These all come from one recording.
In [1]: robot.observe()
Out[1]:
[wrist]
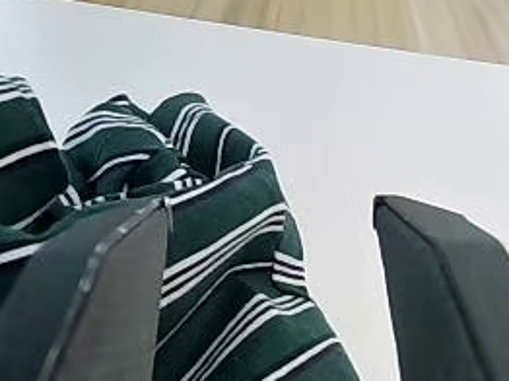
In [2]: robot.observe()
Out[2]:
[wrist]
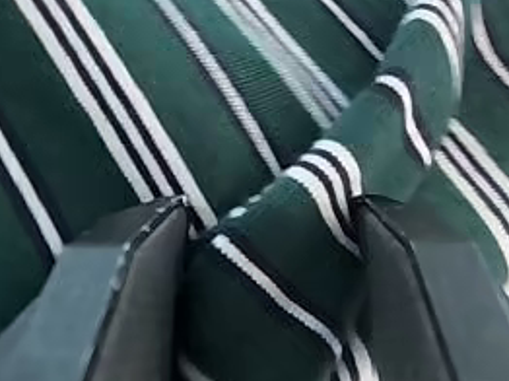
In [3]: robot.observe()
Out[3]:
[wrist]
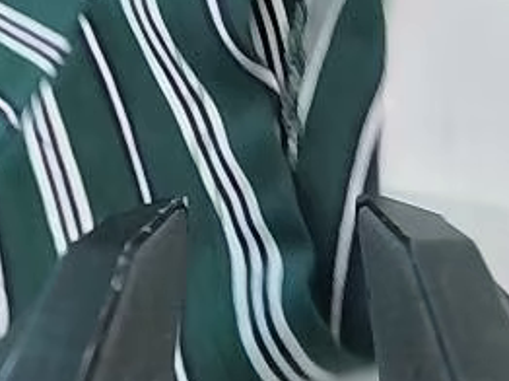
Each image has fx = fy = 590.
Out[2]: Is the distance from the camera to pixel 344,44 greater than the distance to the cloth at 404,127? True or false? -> True
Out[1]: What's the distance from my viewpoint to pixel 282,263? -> Maybe 0.153 meters.
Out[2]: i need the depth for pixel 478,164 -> Estimated at 0.111 meters.
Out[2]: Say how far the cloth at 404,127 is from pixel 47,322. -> roughly 0.066 meters
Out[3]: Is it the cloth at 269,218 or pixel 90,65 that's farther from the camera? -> Pixel 90,65, by depth.
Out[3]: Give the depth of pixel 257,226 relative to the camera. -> 0.114 meters, roughly.
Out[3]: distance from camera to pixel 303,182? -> Roughly 0.114 meters.
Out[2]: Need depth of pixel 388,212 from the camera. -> It's about 0.082 meters away.
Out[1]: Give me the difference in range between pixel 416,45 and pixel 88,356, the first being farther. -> Just about 0.306 meters.
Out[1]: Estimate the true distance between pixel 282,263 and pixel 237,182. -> Somewhere around 0.024 meters.
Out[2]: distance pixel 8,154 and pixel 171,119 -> ~0.029 meters
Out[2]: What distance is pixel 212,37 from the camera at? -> About 0.122 meters.
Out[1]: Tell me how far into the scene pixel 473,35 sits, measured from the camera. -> Estimated at 0.393 meters.
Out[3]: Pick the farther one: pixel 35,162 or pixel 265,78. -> I think pixel 35,162.
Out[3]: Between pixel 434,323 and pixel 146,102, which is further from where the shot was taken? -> Probably pixel 146,102.
